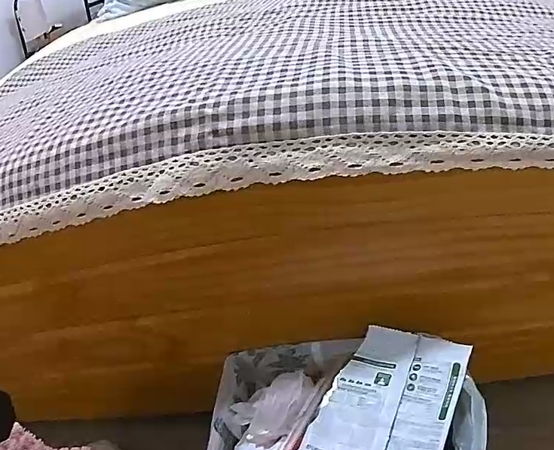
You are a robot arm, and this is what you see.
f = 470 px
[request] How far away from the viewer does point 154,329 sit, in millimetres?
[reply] 501 mm.
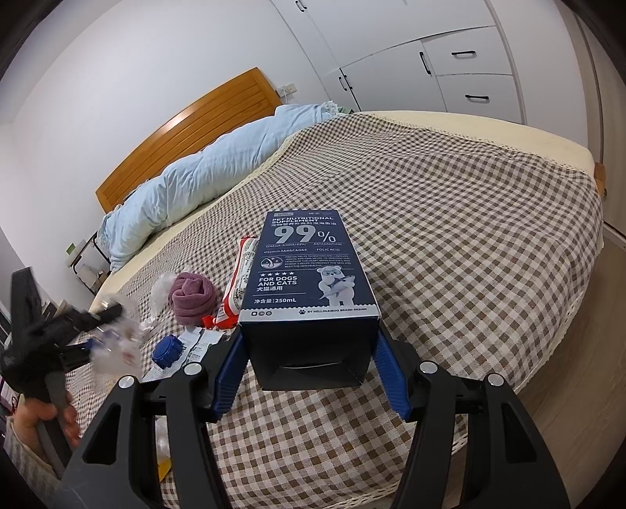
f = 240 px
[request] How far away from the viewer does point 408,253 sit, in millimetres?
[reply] 235 mm.
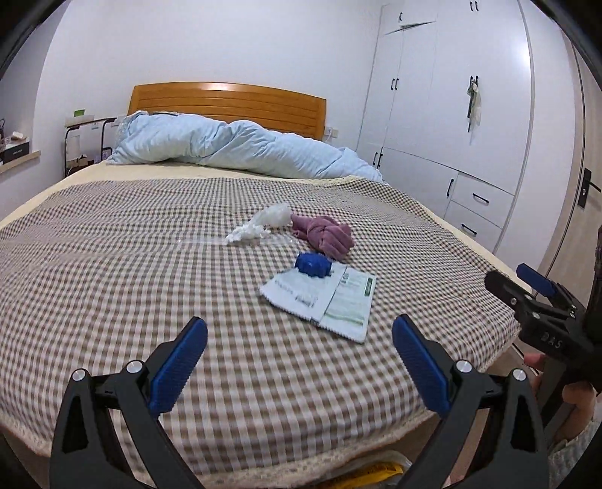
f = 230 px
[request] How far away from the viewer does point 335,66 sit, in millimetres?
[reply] 1680 mm.
